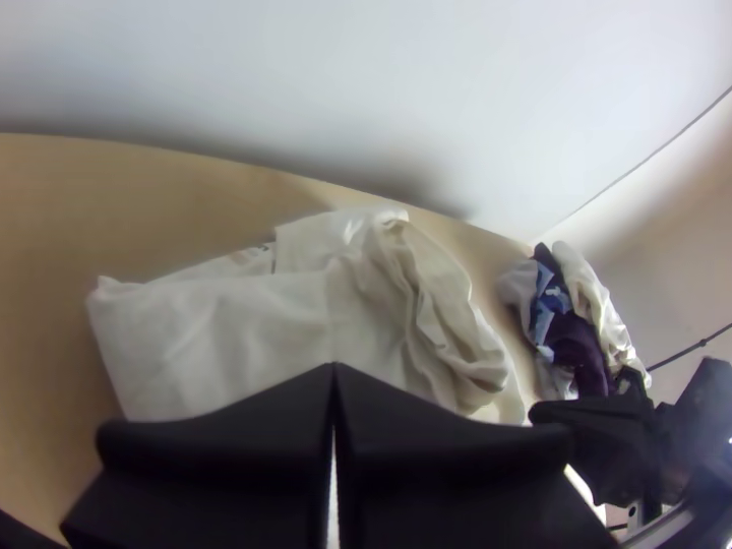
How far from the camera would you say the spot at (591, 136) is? 23.8 in.
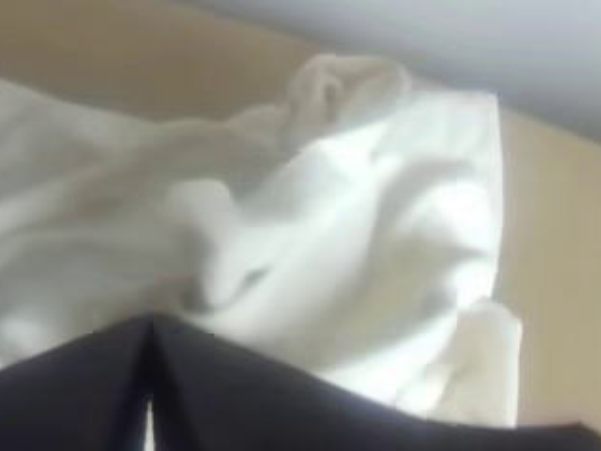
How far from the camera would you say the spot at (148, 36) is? 16.2 in.
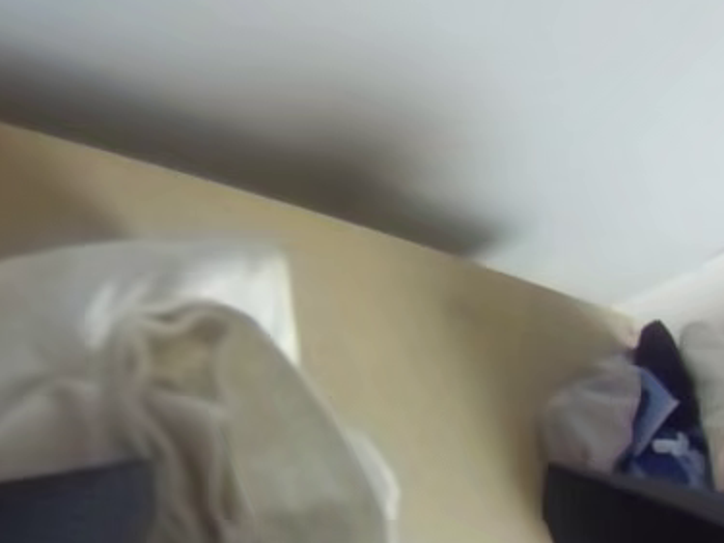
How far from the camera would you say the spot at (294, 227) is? 14.1 in.
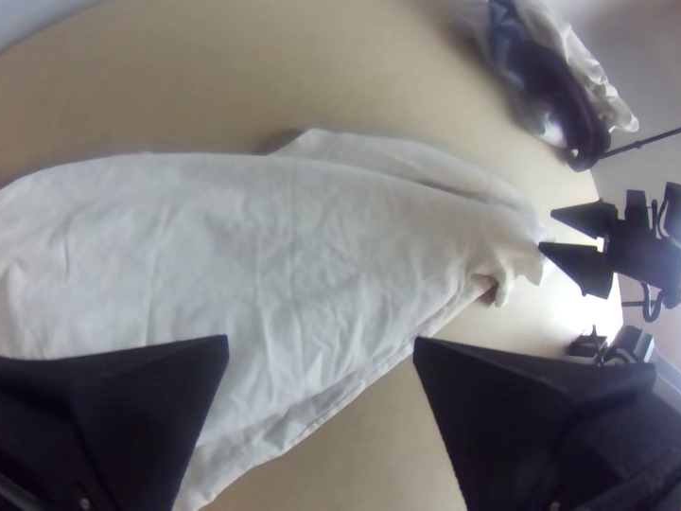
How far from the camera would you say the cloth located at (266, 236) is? 9.1 in.
